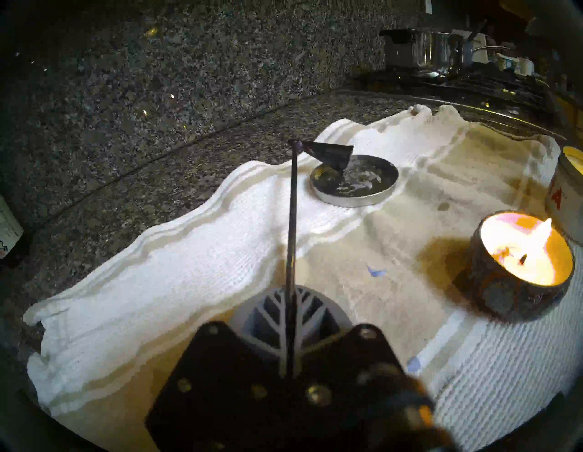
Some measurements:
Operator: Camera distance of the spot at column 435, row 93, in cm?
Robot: Looks like 39.7 cm.
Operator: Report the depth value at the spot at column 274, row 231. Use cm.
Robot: It's 17.8 cm away.
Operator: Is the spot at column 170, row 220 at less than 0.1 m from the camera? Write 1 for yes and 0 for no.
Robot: 0
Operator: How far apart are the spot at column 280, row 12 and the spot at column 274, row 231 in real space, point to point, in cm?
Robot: It's about 52.2 cm.
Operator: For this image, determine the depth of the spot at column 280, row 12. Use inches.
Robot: That's 16.0 in.
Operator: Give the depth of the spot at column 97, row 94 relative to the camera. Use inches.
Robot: It's roughly 11.1 in from the lens.
